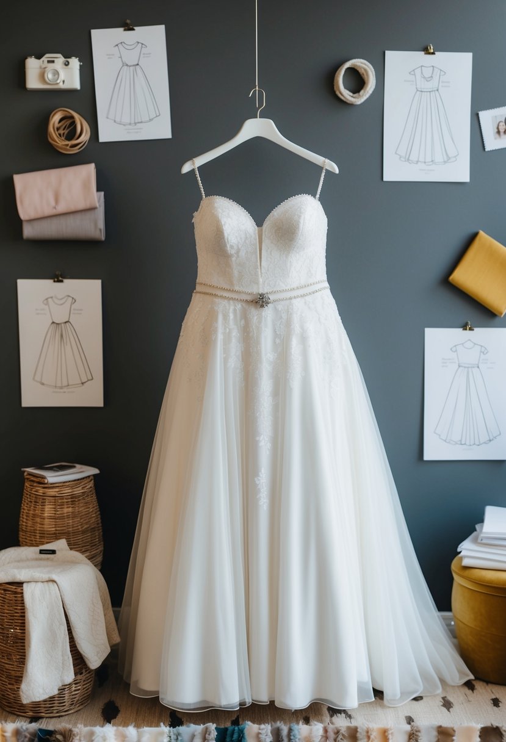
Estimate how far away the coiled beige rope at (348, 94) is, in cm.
256.1
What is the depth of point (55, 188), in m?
2.549
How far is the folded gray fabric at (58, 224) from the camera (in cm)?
257.0
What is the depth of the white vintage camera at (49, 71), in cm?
257.6
